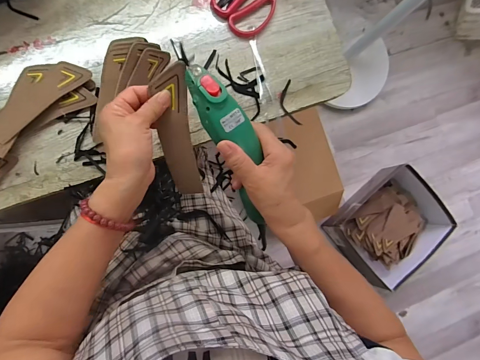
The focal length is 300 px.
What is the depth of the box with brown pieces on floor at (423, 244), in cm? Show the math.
Endpoints: (351, 264), (431, 188)
Physical span ≈ 36.9 cm
Span in pixels = √((431 - 351)² + (264 - 188)²) = 110 px
Distance from the camera = focal length · physical span / span in pixels = 300 · 36.9 / 110 = 100.6 cm
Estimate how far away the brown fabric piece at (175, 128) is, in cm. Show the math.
Endpoints: (168, 66), (187, 194)
Physical span ≈ 15.3 cm
Span in pixels = √((187 - 168)² + (194 - 66)²) = 129 px
Distance from the camera = focal length · physical span / span in pixels = 300 · 15.3 / 129 = 35.6 cm
